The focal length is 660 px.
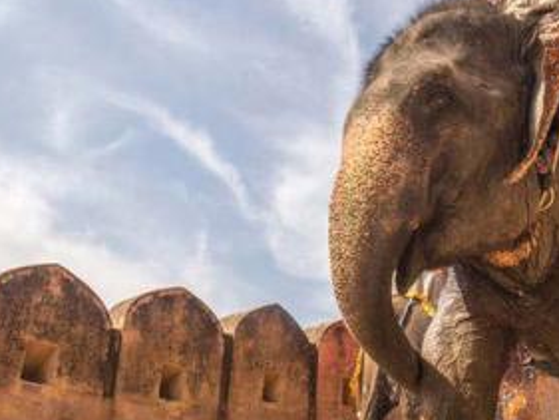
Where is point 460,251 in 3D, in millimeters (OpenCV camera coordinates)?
(658, 155, 2389)

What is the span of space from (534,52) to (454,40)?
32cm

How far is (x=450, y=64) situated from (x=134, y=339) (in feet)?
22.9

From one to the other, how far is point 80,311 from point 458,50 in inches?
263

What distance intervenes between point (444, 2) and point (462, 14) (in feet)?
0.70

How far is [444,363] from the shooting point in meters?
2.73

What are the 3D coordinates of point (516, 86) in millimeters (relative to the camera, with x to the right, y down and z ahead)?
(912, -467, 2599)

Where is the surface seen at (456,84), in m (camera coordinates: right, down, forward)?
(0.64, -0.44, 2.42)

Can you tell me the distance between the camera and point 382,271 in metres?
2.14

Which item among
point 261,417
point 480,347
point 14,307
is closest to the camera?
point 480,347

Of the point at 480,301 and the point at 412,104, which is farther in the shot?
the point at 480,301

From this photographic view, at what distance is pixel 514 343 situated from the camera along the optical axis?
293 cm

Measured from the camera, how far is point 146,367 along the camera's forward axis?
857cm

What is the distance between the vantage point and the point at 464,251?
2397 millimetres

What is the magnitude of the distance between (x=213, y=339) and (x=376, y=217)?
24.6 feet

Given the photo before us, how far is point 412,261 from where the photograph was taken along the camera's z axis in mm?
2354

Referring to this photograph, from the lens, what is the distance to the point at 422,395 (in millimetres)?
2601

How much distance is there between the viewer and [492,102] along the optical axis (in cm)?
249

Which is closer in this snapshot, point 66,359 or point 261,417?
point 66,359

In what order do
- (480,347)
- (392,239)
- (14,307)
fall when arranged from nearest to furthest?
(392,239), (480,347), (14,307)

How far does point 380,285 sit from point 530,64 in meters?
1.16

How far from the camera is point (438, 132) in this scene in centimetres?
235

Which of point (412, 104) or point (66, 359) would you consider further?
point (66, 359)
